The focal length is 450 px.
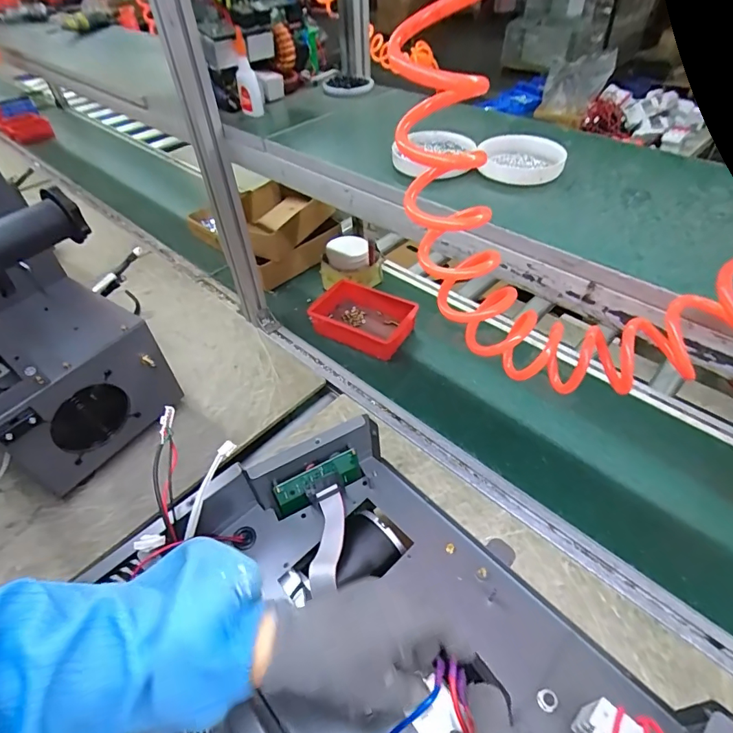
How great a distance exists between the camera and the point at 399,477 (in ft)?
1.766

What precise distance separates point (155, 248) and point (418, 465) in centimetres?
93.9

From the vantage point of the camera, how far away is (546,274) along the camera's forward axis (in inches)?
17.93

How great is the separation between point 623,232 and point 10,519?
36.16 inches

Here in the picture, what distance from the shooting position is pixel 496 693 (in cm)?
30.2

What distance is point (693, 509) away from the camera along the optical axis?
2.158 ft

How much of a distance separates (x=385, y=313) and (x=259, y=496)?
569mm

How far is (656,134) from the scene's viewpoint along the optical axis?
148.9 centimetres

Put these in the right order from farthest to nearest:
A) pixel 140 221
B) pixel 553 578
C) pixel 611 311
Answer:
1. pixel 140 221
2. pixel 553 578
3. pixel 611 311

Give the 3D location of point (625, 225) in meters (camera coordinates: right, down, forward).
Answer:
(0.266, -0.145, 0.458)

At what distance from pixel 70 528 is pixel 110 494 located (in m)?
0.069

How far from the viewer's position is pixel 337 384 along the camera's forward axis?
863 millimetres

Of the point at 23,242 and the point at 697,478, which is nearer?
the point at 23,242

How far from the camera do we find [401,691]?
0.313 metres

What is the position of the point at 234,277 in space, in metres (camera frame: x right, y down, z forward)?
(-0.337, -0.228, 1.139)

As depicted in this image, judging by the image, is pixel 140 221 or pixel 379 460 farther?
pixel 140 221

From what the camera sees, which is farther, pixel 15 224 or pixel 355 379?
pixel 355 379

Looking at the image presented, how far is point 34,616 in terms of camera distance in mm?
277

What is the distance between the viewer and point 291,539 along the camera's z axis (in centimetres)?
50.1

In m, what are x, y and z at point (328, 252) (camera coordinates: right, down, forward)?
(-0.086, -0.259, 1.014)

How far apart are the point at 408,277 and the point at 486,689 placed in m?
0.936

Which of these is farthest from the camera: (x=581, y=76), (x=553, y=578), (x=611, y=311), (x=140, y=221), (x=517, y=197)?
(x=581, y=76)

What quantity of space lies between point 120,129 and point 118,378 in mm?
1708
